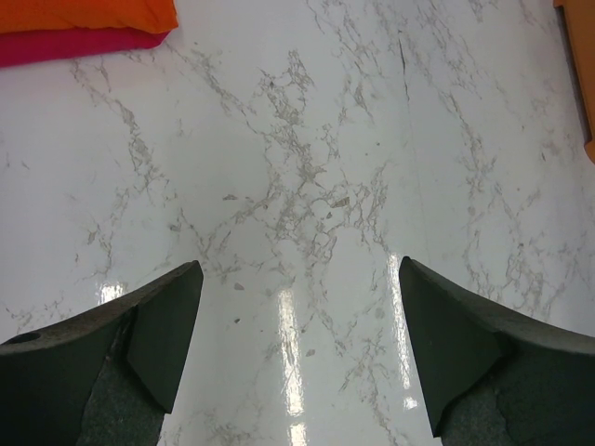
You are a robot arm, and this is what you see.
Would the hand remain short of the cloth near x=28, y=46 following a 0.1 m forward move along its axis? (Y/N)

Y

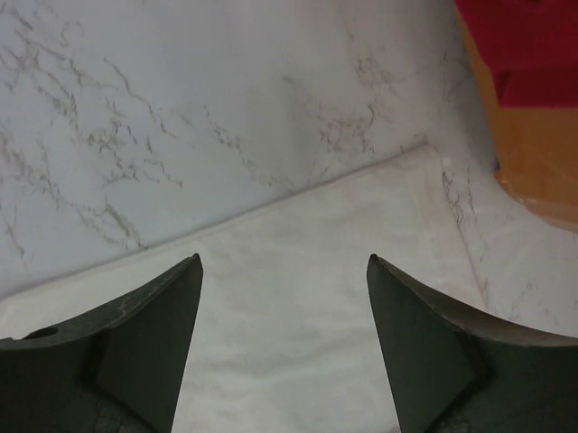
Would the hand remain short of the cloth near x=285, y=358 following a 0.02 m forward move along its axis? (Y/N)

N

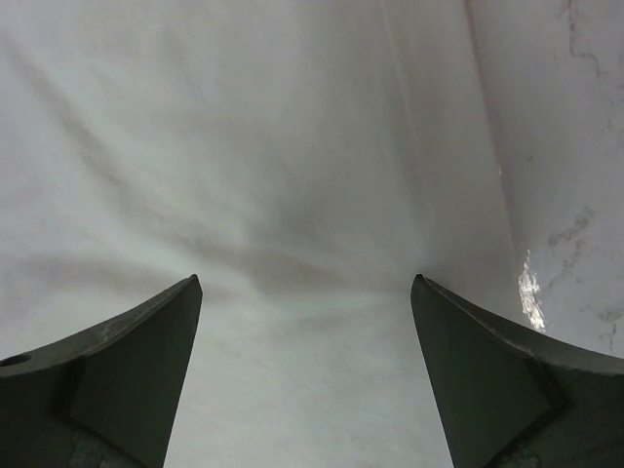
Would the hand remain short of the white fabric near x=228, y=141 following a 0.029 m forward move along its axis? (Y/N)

Y

